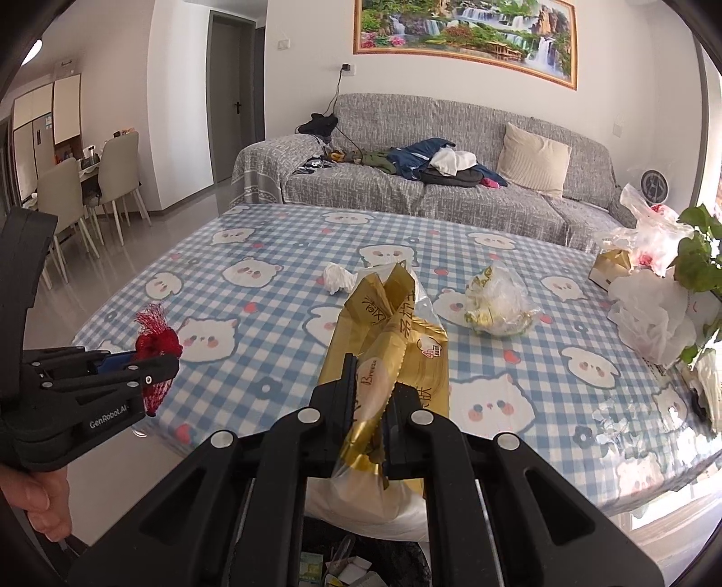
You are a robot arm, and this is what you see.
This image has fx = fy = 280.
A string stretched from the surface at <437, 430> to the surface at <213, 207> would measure 294.9 centimeters.
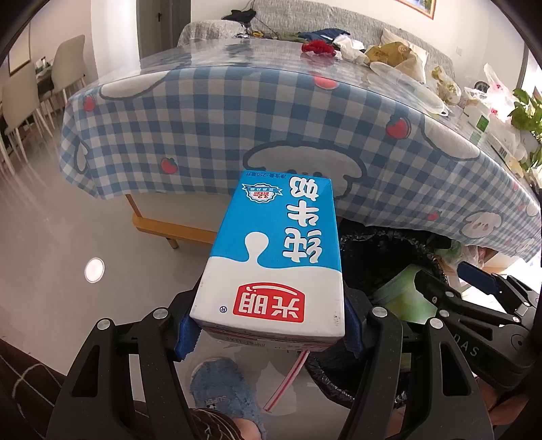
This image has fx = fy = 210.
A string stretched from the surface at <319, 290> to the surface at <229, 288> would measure 3.8 centimeters.
